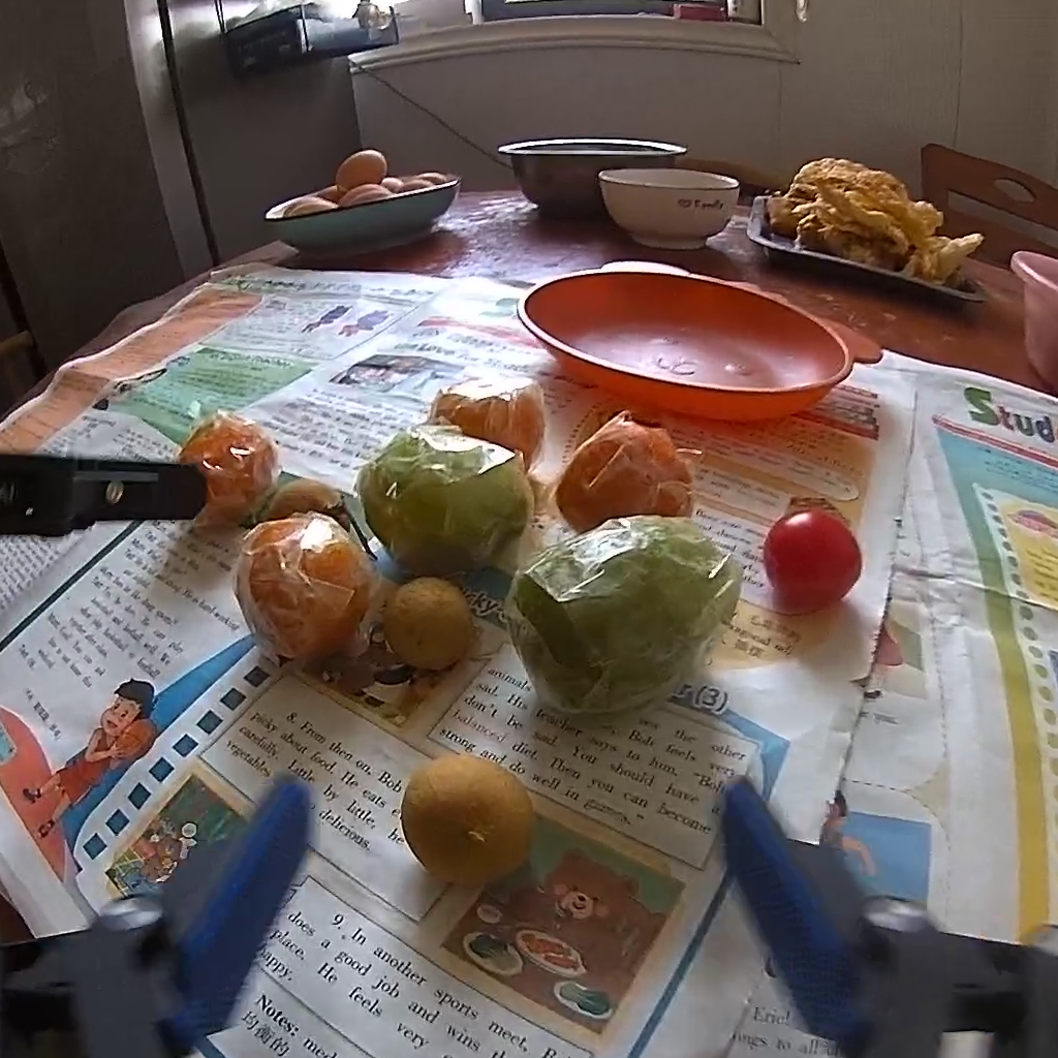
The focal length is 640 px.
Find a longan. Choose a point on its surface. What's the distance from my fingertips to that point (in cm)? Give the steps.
Where the fingertips would meet: pixel (519, 798), depth ≈ 12.9 cm
Longan: pixel (468, 817), depth ≈ 11.4 cm
Forward = object depth − fingertip depth = 11.4 − 12.9 = -1.5 cm
Right of the fingertips ≈ -0.9 cm
Down from the fingertips ≈ 0.0 cm
Distance = √(forward² + right² + down²) = √((-1.5)² + (-0.9)² + 0.0²) = 1.7 cm
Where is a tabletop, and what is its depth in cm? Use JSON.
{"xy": [978, 323], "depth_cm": 34.4}
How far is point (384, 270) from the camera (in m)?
0.432
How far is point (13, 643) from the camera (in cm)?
18.5
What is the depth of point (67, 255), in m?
0.733
